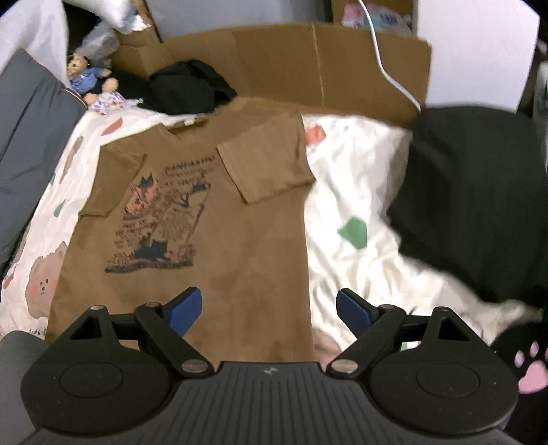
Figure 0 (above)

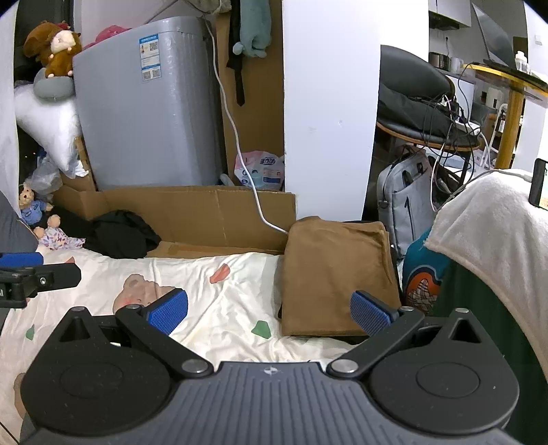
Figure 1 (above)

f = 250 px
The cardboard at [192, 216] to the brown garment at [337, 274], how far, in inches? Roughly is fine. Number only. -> 20
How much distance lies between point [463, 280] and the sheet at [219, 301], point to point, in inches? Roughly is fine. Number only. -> 23
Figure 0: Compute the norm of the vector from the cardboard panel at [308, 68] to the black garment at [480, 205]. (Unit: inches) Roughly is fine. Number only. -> 18
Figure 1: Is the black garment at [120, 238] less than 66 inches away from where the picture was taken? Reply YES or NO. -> YES
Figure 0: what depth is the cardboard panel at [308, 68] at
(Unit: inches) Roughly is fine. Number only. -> 19
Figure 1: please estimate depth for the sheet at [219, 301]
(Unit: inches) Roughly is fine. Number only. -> 26
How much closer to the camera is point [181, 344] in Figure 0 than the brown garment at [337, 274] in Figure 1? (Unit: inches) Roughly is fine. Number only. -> 21
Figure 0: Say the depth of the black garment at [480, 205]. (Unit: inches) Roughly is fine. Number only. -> 10
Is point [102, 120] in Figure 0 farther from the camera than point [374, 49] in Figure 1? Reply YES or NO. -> YES
